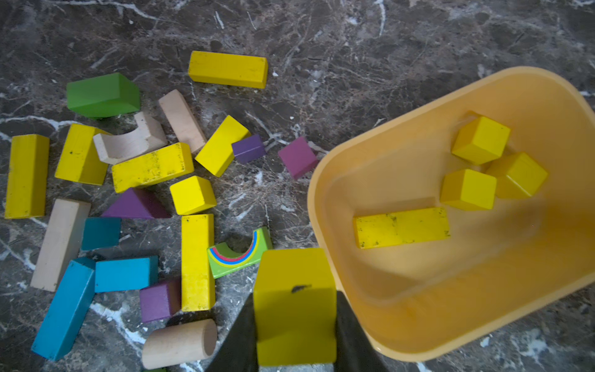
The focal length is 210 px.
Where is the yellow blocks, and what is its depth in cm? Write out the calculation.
Location: (400, 227)
Opposite edges: (355, 233), (448, 222)
Apparent size = sqrt((448 - 355)^2 + (233 - 222)^2) = 94 px
Physical size ≈ 9.2 cm
Depth = focal length * physical size / apparent size = 210 * 9.2 / 94 = 20.6 cm
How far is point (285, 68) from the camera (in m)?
0.258
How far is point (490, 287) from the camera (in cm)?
18.1
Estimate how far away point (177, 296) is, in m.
0.212
